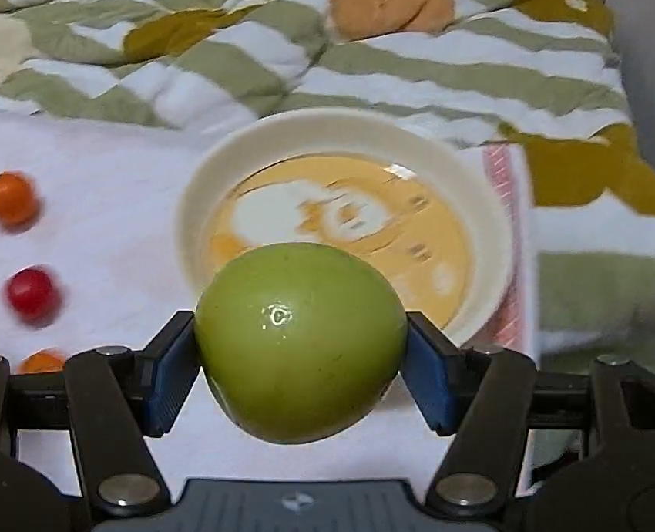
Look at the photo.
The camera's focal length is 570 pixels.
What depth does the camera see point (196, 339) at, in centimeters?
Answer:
I'd estimate 12.8cm.
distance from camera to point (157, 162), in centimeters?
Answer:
39.8cm.
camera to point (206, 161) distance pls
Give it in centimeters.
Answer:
About 35.2cm from the camera.
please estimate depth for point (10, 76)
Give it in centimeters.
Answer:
That's 74.1cm.
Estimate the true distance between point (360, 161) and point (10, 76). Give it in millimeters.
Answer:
That's roughly 641mm.
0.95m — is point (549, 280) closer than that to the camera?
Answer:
Yes.
